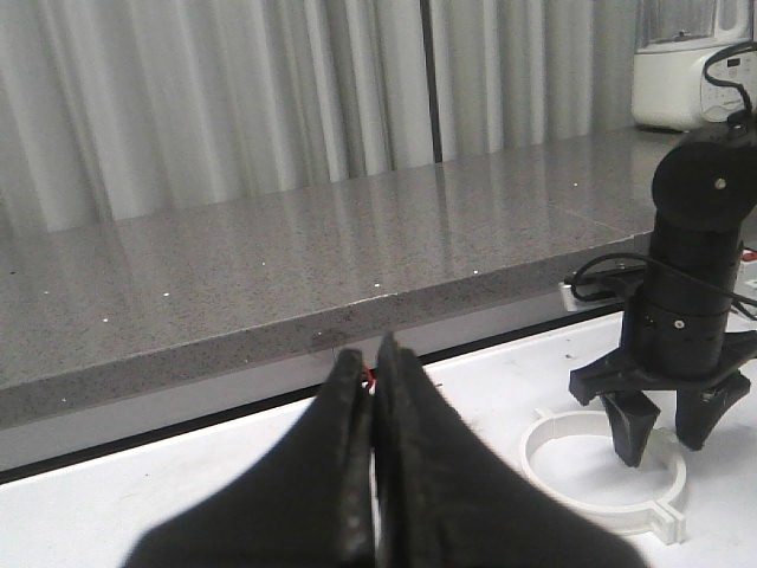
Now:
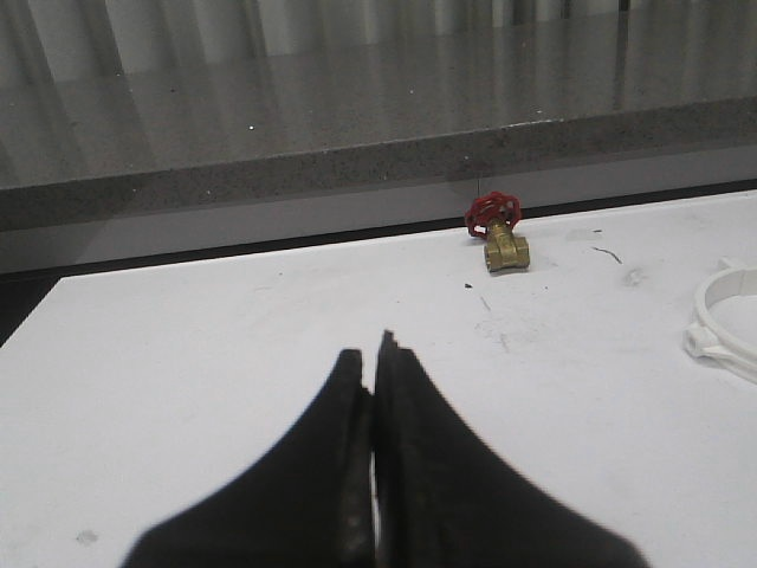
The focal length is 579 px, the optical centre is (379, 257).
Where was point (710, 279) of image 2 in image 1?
[528, 431]
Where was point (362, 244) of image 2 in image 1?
[229, 426]
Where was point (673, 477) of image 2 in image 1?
out of view
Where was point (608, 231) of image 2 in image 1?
[447, 384]
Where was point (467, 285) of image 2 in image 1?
hidden
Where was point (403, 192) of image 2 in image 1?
[265, 370]
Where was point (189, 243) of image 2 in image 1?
[44, 452]
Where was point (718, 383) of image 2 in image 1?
hidden
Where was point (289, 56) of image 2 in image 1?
[137, 219]
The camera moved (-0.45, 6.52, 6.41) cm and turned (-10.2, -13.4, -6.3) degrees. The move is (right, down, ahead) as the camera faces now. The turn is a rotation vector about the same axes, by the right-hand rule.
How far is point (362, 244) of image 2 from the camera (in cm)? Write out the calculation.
Match in image 1: (229, 426)
Lens distortion: small
Without the rotation = (229, 426) rotated by (10.2, 13.4, 6.3) degrees = (359, 306)
Shift in y = 306 - 244 = 62 px
Pixels from centre = 306 - 257 = 49 px
Depth = (focal length * move down - pixels from centre * move ahead) / shift = (579 * 6.52 - 49 * 6.41) / 62 = (3775.08 - 314.09) / 62 = 3460.99 / 62 = 55.8 cm
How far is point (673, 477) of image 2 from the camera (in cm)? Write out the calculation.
Match in image 1: out of view, so can't triangulate
Depth by eye: about 29.4 cm
